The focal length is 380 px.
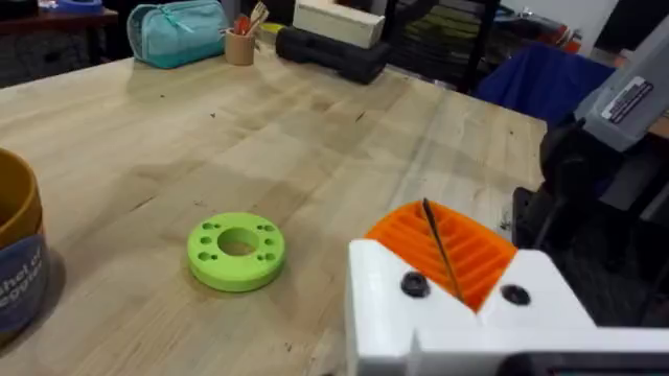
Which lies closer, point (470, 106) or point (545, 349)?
point (545, 349)

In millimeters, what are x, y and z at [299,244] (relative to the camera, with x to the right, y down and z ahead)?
(-33, 54, 390)

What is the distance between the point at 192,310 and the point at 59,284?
4.19 inches

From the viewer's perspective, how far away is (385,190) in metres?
0.505

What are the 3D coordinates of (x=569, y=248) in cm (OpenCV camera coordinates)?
(27.7, 6.5, 44.3)

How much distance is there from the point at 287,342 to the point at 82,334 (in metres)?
0.149

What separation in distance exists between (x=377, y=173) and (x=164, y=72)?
422 millimetres

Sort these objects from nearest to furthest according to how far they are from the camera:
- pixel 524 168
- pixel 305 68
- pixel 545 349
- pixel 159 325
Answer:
pixel 545 349
pixel 159 325
pixel 524 168
pixel 305 68

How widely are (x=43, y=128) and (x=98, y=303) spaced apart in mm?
289

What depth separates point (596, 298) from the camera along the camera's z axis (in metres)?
0.388

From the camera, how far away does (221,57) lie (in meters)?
0.776

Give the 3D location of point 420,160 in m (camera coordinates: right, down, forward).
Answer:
(0.139, -0.049, 0.594)

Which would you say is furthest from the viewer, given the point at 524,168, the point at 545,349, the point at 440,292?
the point at 524,168

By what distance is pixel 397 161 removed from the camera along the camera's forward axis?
1.891ft

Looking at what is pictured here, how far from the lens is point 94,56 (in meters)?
1.382

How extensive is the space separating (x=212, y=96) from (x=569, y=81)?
1243 millimetres

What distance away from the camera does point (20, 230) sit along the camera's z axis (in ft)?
0.756

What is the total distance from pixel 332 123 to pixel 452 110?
304 millimetres

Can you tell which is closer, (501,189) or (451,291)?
(451,291)

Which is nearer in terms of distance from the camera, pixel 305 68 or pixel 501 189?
pixel 501 189

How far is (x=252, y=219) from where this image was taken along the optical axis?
378mm

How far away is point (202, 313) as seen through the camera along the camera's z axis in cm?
30.6

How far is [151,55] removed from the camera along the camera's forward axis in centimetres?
65.4
